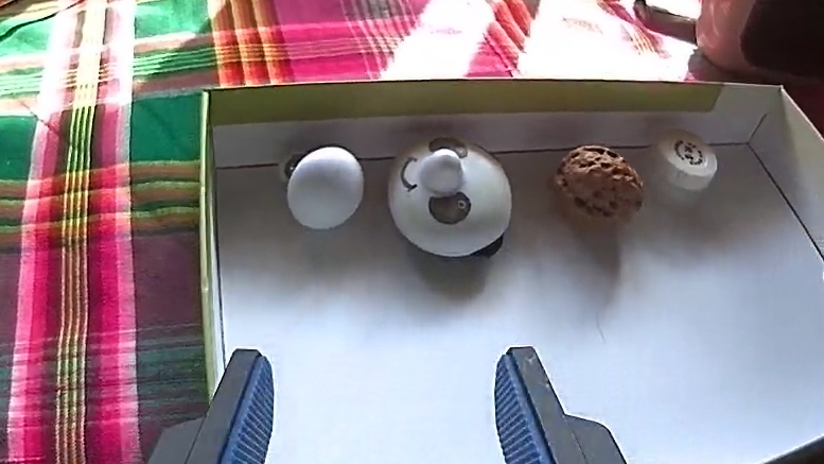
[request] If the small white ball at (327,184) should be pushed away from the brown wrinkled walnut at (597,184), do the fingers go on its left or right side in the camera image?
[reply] right
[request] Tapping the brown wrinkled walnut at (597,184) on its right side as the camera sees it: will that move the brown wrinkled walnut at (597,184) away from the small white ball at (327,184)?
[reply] no
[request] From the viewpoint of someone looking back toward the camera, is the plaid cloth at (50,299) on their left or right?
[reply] right
